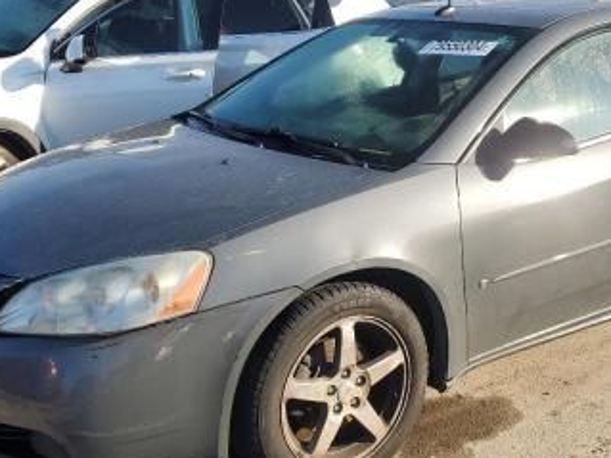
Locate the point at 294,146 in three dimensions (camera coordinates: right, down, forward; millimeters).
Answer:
(-41, -313, 3751)

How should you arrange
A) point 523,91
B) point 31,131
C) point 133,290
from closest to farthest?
point 133,290 → point 523,91 → point 31,131

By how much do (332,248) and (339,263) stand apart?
0.06 meters

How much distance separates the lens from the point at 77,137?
21.7ft

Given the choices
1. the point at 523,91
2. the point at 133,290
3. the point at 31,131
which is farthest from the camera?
the point at 31,131

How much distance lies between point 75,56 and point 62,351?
394 centimetres

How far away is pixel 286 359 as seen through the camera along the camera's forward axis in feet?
10.1

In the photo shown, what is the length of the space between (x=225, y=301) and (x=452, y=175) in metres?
0.97

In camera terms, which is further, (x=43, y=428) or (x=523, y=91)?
(x=523, y=91)

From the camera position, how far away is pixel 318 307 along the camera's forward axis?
10.2ft

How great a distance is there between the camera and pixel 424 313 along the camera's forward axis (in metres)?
3.48

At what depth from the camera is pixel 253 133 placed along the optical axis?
397 centimetres

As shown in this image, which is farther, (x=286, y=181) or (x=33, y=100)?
(x=33, y=100)

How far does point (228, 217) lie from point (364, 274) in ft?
1.63

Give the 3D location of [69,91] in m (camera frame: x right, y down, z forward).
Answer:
(-1.51, -0.89, 6.55)

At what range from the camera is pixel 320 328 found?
10.3ft

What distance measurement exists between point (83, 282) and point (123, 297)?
0.13 metres

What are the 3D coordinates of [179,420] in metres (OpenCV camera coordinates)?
(-0.38, 0.58, 2.99)

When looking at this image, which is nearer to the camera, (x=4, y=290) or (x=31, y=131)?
(x=4, y=290)

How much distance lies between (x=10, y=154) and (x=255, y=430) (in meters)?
4.02

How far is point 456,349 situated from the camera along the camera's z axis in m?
3.50

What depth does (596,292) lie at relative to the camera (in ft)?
12.6

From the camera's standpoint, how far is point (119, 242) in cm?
308
